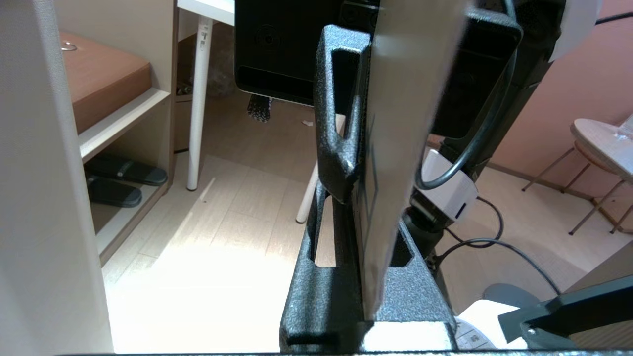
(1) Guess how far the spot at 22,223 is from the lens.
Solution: ~32.7 cm
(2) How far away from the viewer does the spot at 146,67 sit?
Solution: ~94.7 cm
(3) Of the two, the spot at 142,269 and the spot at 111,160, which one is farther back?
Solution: The spot at 111,160
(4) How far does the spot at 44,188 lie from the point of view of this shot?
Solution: ~33.8 cm
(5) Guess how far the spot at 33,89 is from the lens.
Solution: ~28.6 cm
